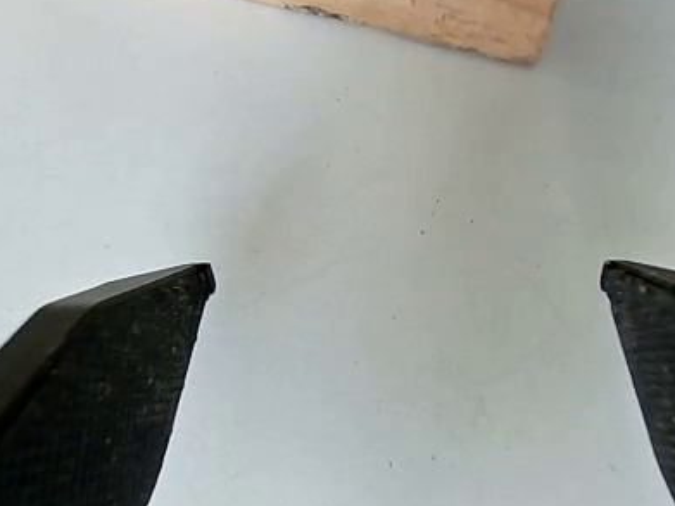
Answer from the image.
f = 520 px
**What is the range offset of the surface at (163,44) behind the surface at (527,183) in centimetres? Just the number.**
2.2

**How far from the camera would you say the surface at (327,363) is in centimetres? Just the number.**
10.7

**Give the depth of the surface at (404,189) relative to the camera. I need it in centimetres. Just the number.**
11.9

